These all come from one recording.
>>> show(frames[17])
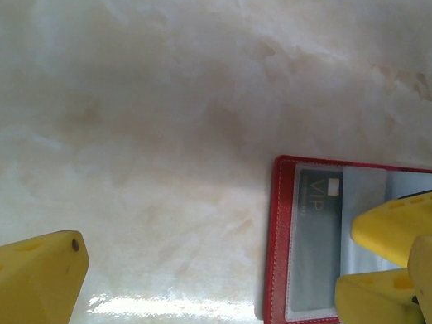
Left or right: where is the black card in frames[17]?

right

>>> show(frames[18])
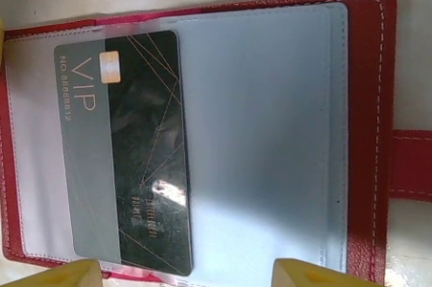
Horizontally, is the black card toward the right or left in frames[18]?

left

